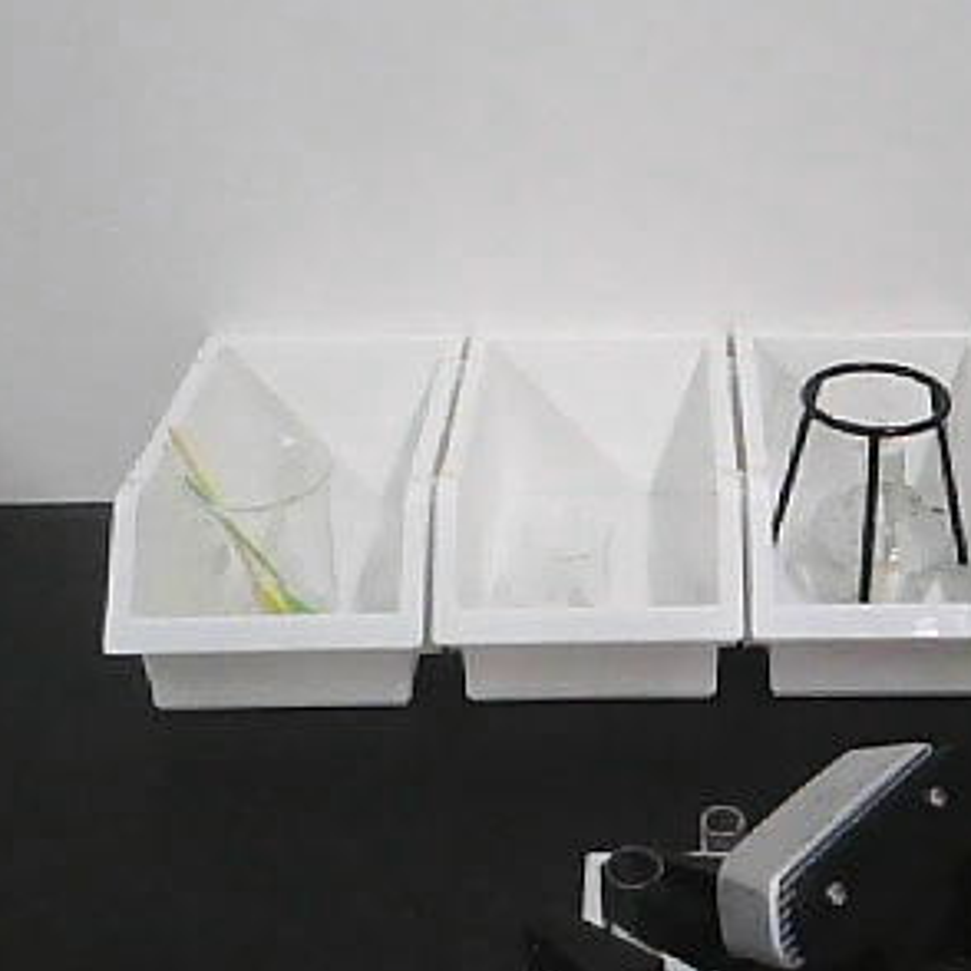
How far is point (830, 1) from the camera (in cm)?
90.8
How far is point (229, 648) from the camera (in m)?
0.804
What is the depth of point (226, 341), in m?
0.972
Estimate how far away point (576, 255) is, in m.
0.967
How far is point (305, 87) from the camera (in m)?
0.919
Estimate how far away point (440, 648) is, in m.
0.800
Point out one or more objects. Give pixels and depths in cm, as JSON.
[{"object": "black wire tripod stand", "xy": [810, 394], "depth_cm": 98.8}, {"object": "clear glass flask", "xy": [913, 549], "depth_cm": 91.7}, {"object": "yellow green stirring rod", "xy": [279, 596], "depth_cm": 89.9}, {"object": "small clear glass beaker", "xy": [566, 579], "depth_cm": 92.2}]
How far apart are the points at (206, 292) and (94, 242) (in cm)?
7.1
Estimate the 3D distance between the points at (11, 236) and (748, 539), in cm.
48.4
